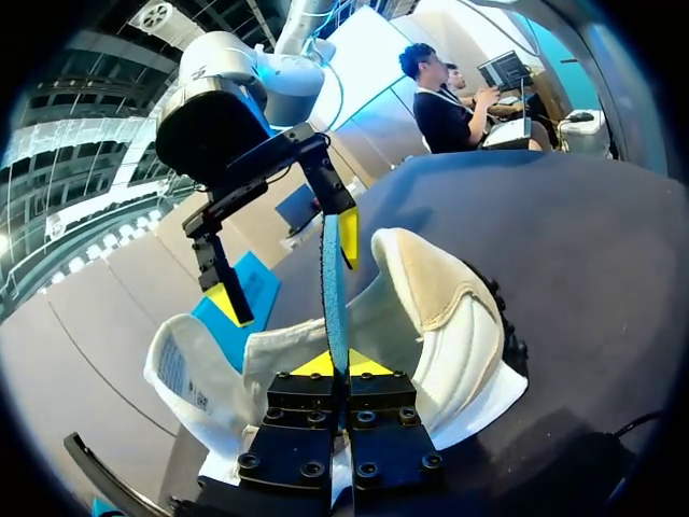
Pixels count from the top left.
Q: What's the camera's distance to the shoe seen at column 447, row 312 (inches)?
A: Approximately 3.5 inches.
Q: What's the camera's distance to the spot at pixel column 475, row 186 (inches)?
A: Approximately 12.6 inches.
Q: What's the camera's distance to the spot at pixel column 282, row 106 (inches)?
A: Approximately 9.7 inches.
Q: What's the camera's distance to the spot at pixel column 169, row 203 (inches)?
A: Approximately 220.1 inches.
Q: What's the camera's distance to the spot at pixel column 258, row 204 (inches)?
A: Approximately 91.0 inches.
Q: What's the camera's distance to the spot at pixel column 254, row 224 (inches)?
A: Approximately 95.6 inches.
